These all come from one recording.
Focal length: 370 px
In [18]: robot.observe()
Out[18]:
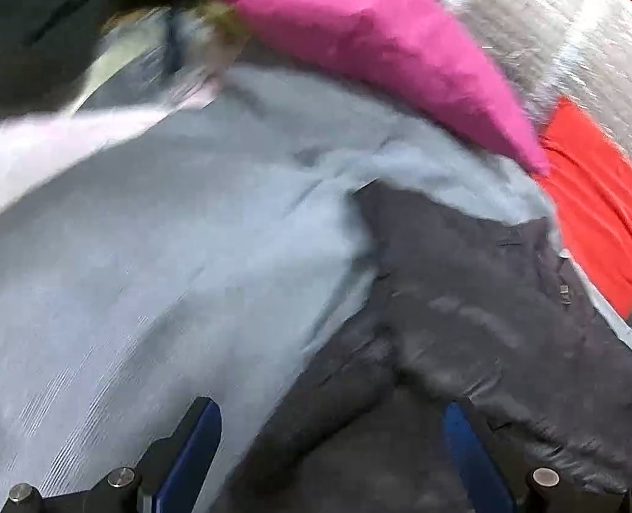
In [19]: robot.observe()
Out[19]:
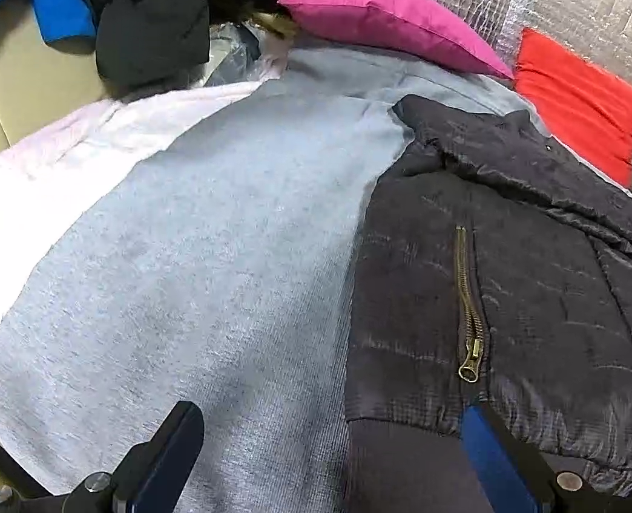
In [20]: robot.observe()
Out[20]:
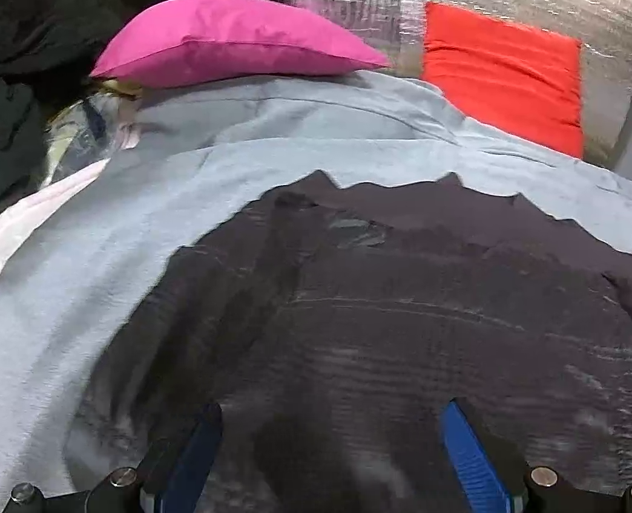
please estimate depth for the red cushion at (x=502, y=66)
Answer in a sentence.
I'd say 684mm.
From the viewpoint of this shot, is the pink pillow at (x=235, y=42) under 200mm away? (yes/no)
No.
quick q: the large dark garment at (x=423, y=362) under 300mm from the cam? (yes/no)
Yes.
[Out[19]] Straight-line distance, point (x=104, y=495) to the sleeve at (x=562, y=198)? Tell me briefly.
440mm or so.
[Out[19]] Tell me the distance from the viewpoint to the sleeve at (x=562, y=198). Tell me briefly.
Maybe 341mm.
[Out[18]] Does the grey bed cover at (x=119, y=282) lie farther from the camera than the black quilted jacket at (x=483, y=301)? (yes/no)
No.
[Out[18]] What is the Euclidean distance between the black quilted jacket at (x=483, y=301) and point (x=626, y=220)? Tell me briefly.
Around 673mm.
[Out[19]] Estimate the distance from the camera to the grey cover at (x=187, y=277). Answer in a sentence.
I'd estimate 227mm.
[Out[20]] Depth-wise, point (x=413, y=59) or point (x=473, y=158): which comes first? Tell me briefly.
Should be point (x=473, y=158).
